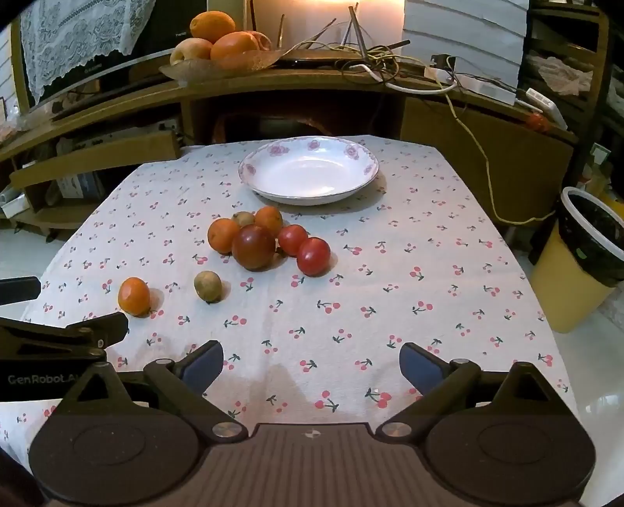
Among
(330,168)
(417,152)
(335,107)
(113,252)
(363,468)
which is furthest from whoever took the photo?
(335,107)

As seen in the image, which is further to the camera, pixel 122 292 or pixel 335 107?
pixel 335 107

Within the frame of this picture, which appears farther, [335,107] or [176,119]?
[335,107]

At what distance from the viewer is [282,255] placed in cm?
28.8

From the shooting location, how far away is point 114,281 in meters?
0.26

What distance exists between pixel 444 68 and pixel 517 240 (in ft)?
1.75

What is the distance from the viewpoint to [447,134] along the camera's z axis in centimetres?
46.6

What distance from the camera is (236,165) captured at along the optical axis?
43.1cm

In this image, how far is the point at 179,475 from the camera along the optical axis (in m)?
0.04

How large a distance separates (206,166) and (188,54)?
21.8cm

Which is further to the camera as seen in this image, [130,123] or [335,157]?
[130,123]

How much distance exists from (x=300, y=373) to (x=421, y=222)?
0.743ft

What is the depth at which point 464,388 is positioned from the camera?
2.82 inches

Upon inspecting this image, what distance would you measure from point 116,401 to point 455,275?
28.2 centimetres

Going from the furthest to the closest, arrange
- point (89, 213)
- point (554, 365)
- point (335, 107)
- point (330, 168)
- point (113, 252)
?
point (89, 213)
point (335, 107)
point (330, 168)
point (113, 252)
point (554, 365)

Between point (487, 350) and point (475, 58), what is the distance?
85.3 centimetres

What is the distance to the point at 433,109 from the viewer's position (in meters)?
0.44

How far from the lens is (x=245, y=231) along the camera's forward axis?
260 mm

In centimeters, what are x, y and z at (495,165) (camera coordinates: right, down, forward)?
(37.5, -22.7, 48.4)

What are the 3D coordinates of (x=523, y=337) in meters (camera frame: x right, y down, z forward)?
(0.188, 0.057, 0.206)

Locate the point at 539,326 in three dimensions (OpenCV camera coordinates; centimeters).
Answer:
(21.5, 5.0, 21.1)

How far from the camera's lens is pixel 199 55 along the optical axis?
0.36m

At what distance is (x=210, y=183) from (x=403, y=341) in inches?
13.49
